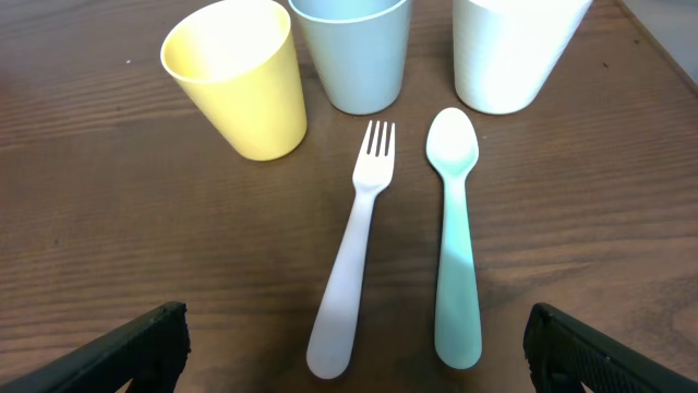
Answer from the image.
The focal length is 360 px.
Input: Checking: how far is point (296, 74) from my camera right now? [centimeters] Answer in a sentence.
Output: Seen from the camera, point (296, 74) lies at a depth of 21.9 cm.
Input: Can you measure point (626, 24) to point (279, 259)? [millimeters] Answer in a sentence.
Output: The estimated distance from point (279, 259) to point (626, 24) is 330 mm.
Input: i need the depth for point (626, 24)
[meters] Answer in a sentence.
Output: Along the camera's viewing axis, point (626, 24) is 0.286 m out.
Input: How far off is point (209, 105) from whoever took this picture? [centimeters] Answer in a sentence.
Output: Point (209, 105) appears at a camera distance of 20.0 cm.
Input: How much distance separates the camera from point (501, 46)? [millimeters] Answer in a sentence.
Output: The camera sees point (501, 46) at a depth of 198 mm.
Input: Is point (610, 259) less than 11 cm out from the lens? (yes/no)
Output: No.
